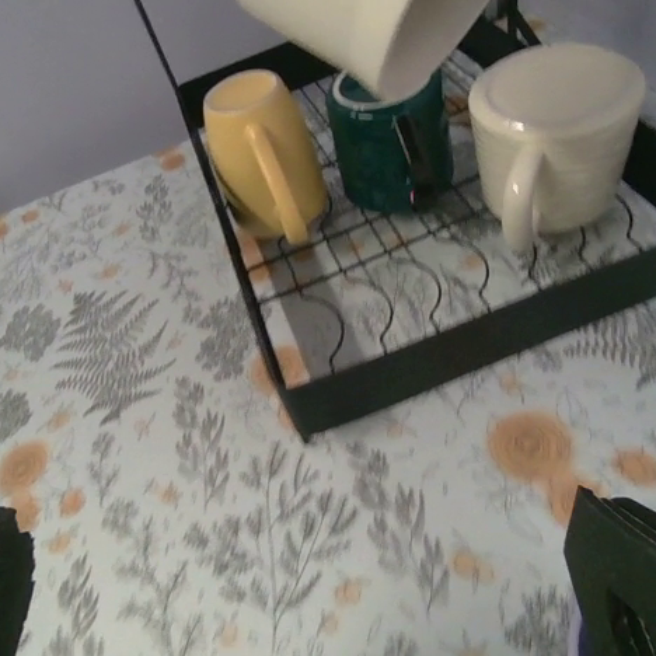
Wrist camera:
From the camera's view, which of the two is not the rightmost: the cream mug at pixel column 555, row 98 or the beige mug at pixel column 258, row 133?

the beige mug

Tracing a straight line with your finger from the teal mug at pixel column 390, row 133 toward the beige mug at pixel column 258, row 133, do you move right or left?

left

